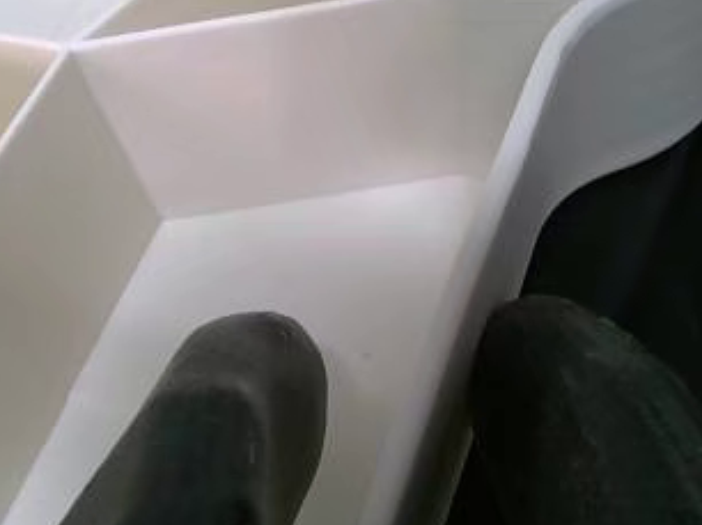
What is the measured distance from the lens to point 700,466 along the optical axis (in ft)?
0.214

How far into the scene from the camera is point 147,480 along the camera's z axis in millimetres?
65

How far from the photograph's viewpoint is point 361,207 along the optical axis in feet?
0.454

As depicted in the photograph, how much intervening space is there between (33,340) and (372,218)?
0.166 feet

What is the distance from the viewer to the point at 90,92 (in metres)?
0.124

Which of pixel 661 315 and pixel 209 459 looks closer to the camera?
pixel 209 459

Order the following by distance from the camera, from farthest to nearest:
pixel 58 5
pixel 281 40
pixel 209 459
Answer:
pixel 58 5, pixel 281 40, pixel 209 459

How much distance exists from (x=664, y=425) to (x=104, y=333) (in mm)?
90

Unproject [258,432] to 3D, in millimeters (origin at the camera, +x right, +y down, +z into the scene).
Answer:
(-7, 14, 74)

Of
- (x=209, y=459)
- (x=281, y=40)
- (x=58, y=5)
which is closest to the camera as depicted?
(x=209, y=459)

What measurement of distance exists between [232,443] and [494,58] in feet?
0.214

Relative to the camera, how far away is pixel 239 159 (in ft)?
0.442

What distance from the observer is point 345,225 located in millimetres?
137

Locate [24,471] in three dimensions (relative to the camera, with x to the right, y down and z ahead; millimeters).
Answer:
(-45, 29, 125)

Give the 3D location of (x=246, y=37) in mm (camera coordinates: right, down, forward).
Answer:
(-13, -28, 115)

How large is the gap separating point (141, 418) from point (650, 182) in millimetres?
85

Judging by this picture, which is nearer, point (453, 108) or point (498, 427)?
point (498, 427)

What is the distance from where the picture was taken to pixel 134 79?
12.2 cm

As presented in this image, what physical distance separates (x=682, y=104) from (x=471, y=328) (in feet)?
0.188

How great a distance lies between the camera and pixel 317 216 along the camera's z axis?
0.140 metres

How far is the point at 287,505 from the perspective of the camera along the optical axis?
0.277 feet
